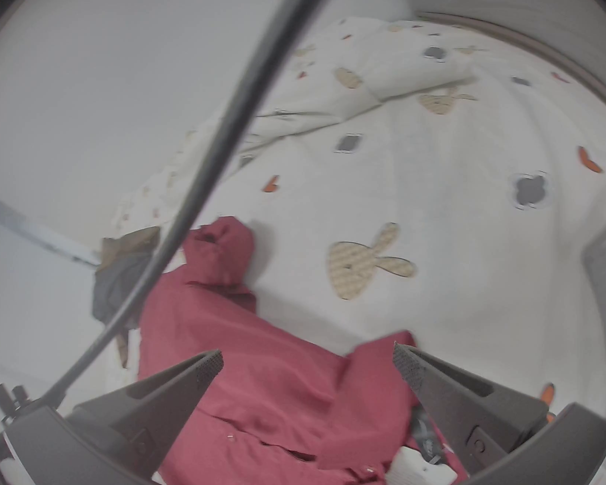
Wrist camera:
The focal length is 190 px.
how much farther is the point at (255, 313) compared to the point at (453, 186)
7 cm

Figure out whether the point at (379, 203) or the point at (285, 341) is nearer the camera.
The point at (285, 341)

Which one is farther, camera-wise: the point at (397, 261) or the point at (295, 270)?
The point at (295, 270)

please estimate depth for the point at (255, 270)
25 cm

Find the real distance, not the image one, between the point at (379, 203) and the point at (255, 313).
19 cm

